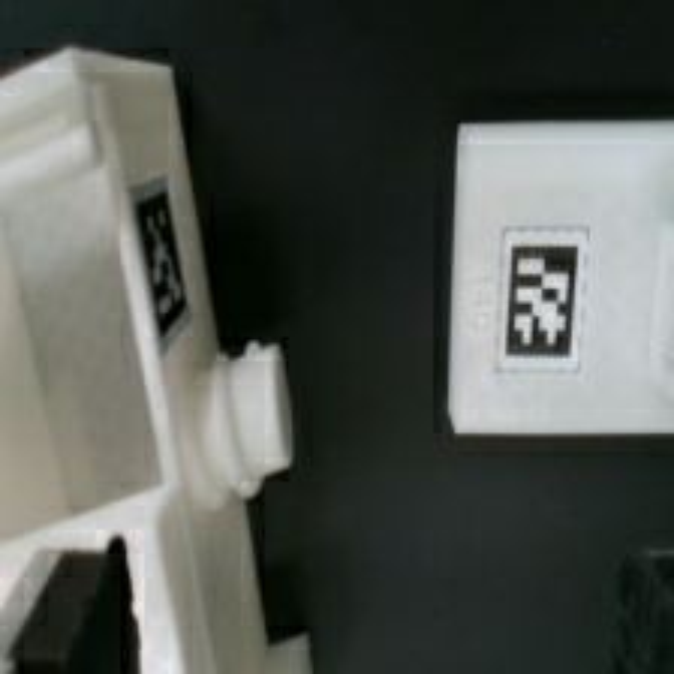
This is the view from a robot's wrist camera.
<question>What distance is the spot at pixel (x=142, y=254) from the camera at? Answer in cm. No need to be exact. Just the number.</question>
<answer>12</answer>
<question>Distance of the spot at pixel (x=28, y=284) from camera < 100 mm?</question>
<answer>no</answer>
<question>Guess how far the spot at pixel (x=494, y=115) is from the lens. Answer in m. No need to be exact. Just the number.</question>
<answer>0.15</answer>
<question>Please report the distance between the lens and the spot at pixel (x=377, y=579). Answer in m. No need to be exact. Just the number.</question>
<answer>0.17</answer>
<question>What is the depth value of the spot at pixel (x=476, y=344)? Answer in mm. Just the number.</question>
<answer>147</answer>
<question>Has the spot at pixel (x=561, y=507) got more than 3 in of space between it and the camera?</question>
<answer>yes</answer>
